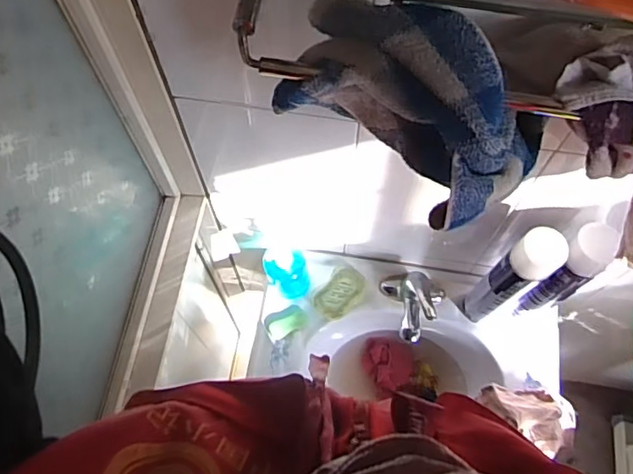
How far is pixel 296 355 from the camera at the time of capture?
104.5cm

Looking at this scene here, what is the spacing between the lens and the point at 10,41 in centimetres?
49.6

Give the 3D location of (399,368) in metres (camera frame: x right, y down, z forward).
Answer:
(0.164, 0.258, 1.105)

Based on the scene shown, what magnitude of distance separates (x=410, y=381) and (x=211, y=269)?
18.99 inches

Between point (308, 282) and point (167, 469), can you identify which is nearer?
point (167, 469)

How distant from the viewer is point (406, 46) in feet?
1.404

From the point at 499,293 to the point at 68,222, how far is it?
0.641 metres

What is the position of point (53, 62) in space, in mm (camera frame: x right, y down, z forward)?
(-260, -173, 556)

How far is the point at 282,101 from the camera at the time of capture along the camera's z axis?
0.554m

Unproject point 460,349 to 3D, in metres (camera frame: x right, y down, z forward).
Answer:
(0.274, 0.213, 1.069)

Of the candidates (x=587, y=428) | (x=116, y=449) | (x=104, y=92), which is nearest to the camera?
(x=116, y=449)

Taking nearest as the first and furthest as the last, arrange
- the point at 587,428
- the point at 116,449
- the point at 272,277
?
the point at 116,449
the point at 272,277
the point at 587,428

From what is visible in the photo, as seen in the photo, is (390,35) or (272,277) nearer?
(390,35)

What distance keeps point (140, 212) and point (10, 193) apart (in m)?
0.334

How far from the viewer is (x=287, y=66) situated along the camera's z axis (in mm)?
484

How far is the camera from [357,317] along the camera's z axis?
1047 mm

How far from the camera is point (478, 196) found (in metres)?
0.471

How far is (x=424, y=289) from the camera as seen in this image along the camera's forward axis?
1025 mm

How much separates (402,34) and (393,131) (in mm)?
89

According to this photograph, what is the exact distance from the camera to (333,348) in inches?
41.22

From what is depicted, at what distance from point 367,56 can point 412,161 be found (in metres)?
0.115

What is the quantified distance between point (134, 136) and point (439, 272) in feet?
2.145

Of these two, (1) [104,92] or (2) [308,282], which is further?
(2) [308,282]
